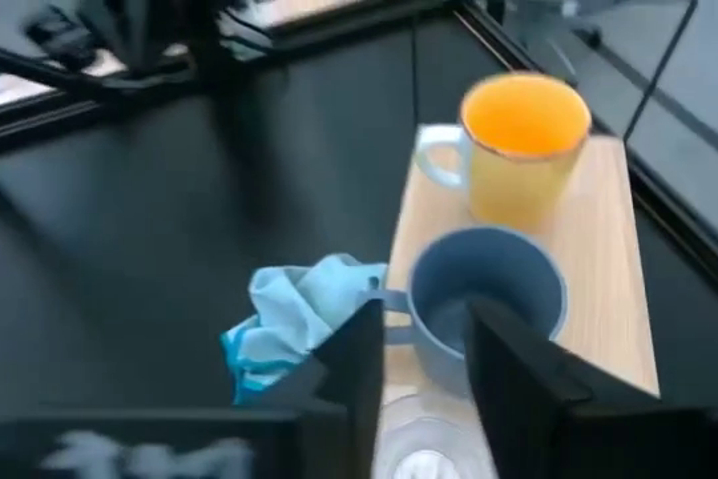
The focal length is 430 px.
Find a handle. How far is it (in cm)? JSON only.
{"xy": [436, 135], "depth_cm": 32.0}
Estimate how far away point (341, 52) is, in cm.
57.9
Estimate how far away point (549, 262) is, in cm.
23.9
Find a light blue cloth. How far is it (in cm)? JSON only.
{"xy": [306, 298], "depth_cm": 36.1}
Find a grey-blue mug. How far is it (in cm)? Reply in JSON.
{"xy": [483, 260], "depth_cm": 28.0}
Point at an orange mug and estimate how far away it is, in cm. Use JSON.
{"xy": [516, 140], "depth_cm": 33.3}
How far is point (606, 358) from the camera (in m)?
0.299
